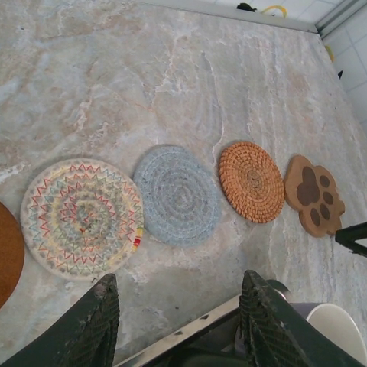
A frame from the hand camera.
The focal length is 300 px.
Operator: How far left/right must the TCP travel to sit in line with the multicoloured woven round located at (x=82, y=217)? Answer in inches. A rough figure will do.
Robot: left: 3
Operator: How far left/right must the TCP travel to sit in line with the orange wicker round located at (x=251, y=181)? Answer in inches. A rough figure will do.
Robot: right: 4
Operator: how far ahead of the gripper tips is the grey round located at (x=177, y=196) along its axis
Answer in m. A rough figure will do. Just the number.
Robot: 0.20
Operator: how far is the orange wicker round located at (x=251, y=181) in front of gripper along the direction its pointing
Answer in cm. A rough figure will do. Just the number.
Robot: 27
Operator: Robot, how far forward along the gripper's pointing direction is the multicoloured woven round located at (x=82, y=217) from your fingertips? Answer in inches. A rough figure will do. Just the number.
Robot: 6
